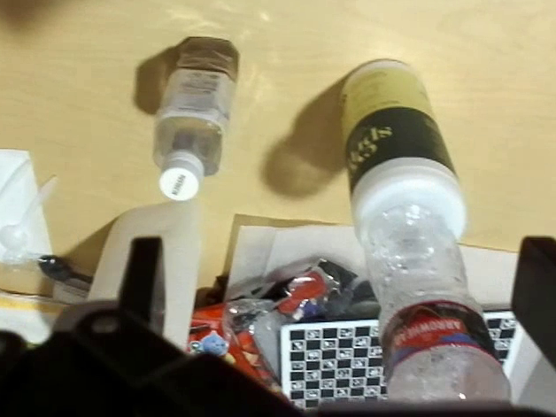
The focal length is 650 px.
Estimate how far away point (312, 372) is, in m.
0.831
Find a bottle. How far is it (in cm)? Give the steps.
Pixel: (193, 117)
Opposite edges: (158, 111), (227, 125)
Size in pixels = sqrt((227 - 158)^2 + (125 - 111)^2) = 70 px
Real size: about 5.6 cm
Depth = focal length * real size / size in pixels = 650 * 5.6 / 70 = 52.0 cm
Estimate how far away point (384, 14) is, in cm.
60.8
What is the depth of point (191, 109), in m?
0.511
